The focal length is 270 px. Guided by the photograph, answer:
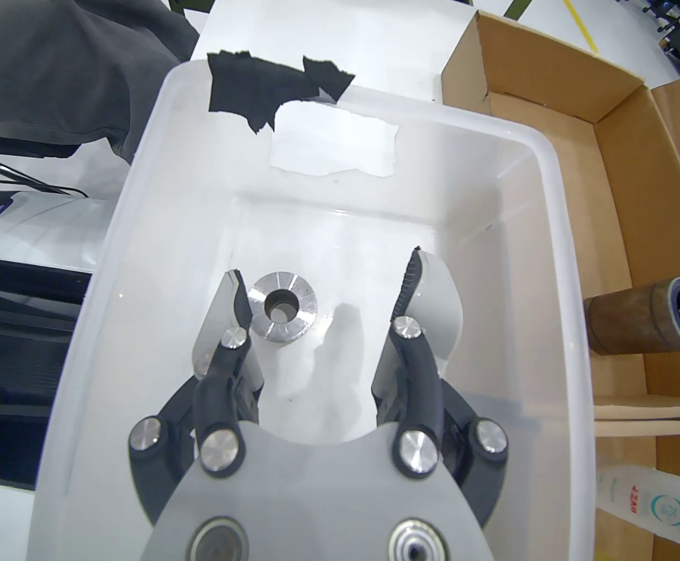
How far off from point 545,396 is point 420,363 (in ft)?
0.271

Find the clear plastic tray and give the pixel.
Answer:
[543,220]

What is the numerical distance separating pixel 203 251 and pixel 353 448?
16.9cm

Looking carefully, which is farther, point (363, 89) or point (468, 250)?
point (468, 250)

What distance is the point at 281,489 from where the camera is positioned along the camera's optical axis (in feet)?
0.173

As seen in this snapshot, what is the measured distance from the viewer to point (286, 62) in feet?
0.805

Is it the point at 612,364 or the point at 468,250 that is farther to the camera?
the point at 612,364

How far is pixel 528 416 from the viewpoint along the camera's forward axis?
0.123 metres

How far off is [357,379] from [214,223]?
153 millimetres

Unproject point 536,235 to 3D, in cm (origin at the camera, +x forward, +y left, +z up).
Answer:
(13.2, -9.9, 2.3)

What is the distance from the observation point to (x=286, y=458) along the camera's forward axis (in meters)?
0.058

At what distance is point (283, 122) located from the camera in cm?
13.6

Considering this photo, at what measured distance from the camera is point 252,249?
195 mm

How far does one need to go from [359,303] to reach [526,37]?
0.295 metres

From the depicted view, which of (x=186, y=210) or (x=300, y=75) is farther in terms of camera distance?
(x=186, y=210)

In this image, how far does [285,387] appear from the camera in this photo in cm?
17.7

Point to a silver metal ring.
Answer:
[283,312]

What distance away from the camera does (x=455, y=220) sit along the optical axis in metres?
0.204

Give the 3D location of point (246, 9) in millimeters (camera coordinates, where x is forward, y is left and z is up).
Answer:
(255, 102, 296)
